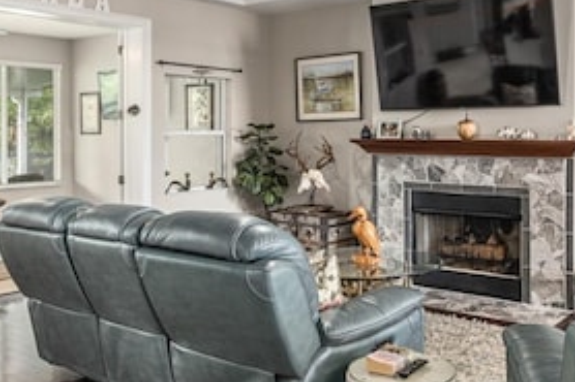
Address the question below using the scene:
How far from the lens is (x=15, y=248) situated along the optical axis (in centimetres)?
363

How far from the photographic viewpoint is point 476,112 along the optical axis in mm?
5529

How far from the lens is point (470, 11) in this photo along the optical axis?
528 centimetres

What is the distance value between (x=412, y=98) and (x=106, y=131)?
5137 millimetres

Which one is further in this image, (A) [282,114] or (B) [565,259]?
(A) [282,114]

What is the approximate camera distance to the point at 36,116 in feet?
33.0

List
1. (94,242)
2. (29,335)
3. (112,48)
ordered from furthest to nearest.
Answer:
(112,48) → (29,335) → (94,242)

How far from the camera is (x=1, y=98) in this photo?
9.77 meters

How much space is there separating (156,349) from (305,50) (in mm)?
4994

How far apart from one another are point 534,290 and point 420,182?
1353mm

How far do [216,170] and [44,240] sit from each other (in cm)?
411

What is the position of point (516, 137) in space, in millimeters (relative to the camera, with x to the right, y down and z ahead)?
(1871, -439, 5164)

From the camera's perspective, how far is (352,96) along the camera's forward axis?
7038 millimetres

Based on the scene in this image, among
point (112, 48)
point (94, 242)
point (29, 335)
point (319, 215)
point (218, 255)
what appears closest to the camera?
point (218, 255)

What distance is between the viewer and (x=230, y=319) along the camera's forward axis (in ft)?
8.44

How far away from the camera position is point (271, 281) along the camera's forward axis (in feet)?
7.77

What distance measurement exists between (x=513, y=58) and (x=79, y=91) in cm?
696

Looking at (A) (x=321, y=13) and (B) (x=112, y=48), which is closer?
(A) (x=321, y=13)

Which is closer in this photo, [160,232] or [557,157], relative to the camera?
[160,232]

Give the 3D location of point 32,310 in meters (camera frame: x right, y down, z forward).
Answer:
(-1.39, 0.65, 3.96)

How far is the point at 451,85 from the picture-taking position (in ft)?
18.2

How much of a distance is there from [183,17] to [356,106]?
2034 mm

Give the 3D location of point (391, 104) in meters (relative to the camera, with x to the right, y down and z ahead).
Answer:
(0.99, -0.82, 6.03)
